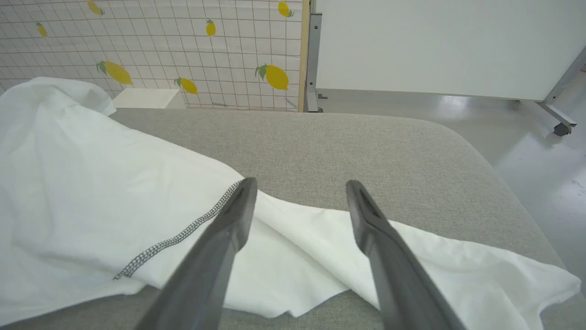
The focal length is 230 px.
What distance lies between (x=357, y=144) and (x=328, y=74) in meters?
0.727

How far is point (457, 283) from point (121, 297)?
28.3 cm

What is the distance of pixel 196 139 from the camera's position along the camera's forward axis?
12.35 inches

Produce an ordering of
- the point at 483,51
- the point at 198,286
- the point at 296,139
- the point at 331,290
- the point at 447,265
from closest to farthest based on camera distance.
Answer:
the point at 198,286
the point at 331,290
the point at 447,265
the point at 296,139
the point at 483,51

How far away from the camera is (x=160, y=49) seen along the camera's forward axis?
73.9 centimetres

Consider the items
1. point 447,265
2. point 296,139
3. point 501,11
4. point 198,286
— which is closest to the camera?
point 198,286

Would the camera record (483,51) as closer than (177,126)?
No

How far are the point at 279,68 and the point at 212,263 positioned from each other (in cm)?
79.2

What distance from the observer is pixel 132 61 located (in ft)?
2.525

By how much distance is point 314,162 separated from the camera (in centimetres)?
28.6

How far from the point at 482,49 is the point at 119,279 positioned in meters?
1.247

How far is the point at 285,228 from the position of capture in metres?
0.206

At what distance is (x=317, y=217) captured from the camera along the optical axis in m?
0.223

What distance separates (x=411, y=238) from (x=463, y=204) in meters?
0.100

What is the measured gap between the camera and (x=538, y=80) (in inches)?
36.43

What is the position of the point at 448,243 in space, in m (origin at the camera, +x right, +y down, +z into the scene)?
(0.155, 0.079, 0.218)

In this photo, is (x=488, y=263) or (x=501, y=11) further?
(x=501, y=11)

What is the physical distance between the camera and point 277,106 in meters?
0.877

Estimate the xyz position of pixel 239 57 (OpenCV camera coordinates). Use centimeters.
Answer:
(-17.8, -35.8, 75.2)

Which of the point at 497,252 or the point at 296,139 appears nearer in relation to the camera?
the point at 497,252

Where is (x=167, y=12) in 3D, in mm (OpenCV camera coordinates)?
(-377, -460, 660)

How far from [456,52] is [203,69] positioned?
976 millimetres

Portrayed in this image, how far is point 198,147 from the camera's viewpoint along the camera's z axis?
299mm
